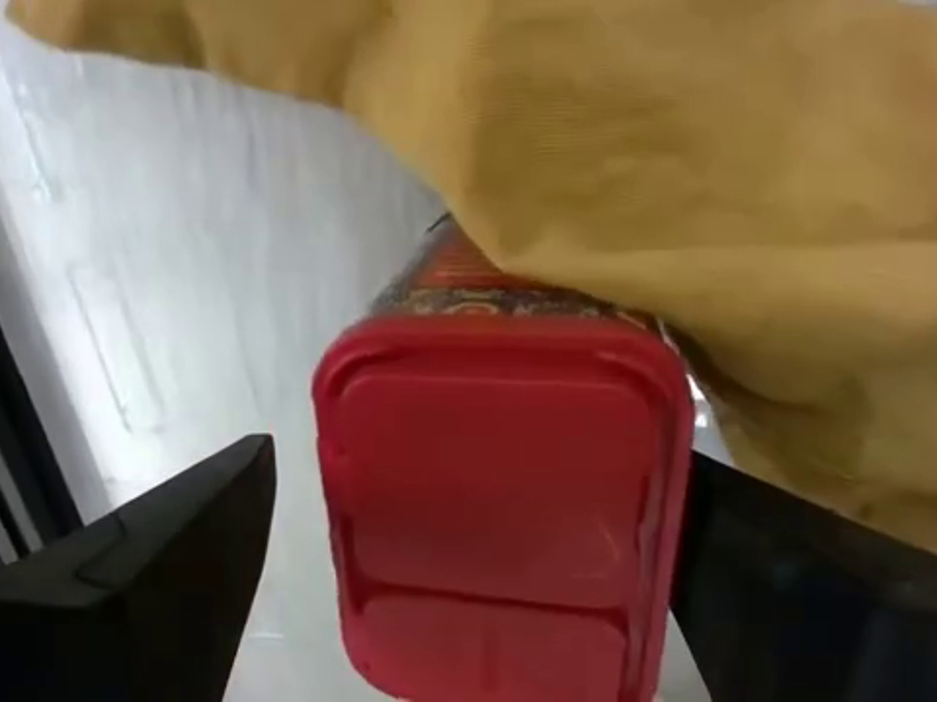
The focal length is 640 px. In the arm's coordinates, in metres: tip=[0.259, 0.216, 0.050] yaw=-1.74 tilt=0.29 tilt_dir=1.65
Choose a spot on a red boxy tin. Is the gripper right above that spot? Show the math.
Red boxy tin: pixel (504, 408)
Going straight down, the gripper lands at: (461, 467)
Error right in the image ≈ 0.010 m
Error up in the image ≈ 0.028 m
Image right, in the arm's axes = (cos(yaw), sin(yaw)) = (cos(-1.74), sin(-1.74)) = (-0.168, -0.986)
Image up, in the arm's axes = (-sin(yaw), cos(yaw)) = (0.986, -0.168)
Move = error right × image right + error up × image up = 0.010 × (-0.168, -0.986) + 0.028 × (0.986, -0.168) = (0.026, -0.015) m
Target = tip + move = (0.259, 0.216) + (0.026, -0.015) = (0.285, 0.201) m
Distance to move = √(0.026² + (-0.015)²) = 0.030 m
Lined up (within 0.02 m)? 0.030 ≥ 0.02, so no
